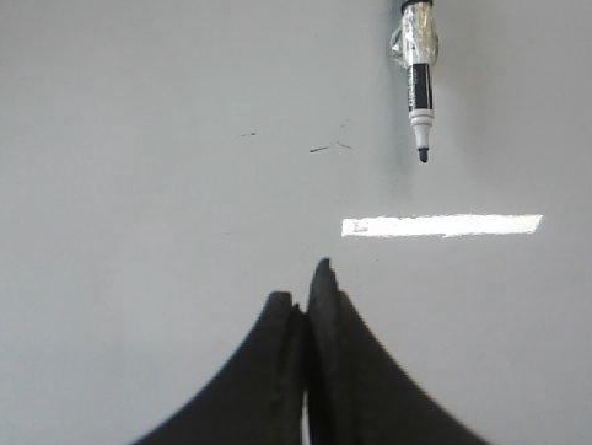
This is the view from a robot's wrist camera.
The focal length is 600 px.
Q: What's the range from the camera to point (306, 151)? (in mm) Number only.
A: 369
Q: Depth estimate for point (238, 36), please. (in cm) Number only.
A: 37.8
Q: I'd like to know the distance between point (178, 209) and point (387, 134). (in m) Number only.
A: 0.136
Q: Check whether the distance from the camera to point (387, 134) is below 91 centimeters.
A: Yep.
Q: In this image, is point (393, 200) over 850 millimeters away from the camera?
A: Nope.
